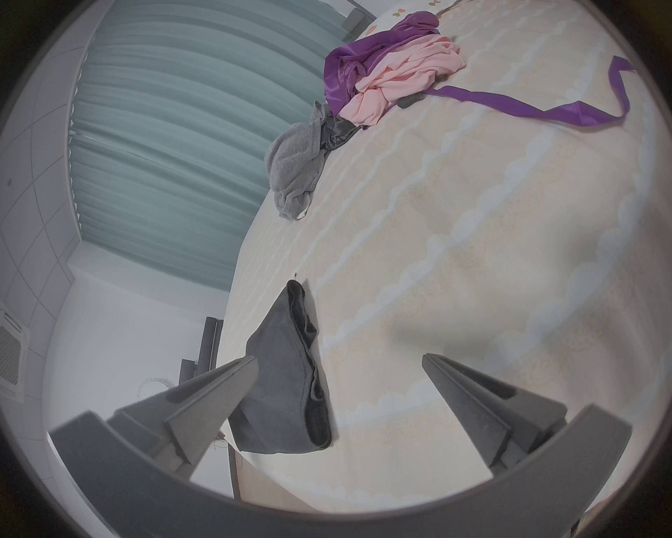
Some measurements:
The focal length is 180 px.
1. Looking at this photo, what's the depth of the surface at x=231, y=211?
63 inches
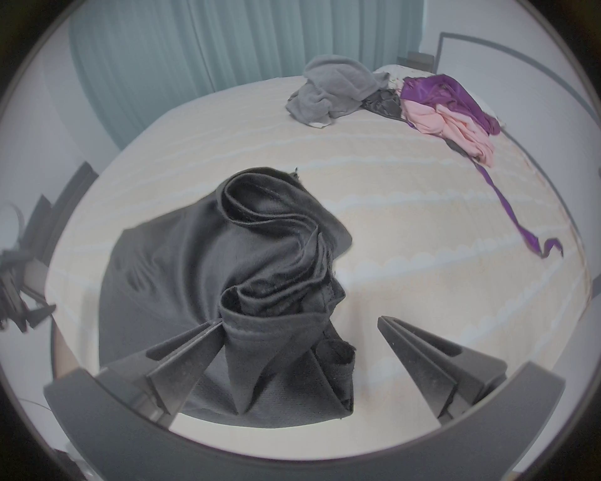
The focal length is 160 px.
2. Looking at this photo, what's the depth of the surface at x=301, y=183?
7 inches
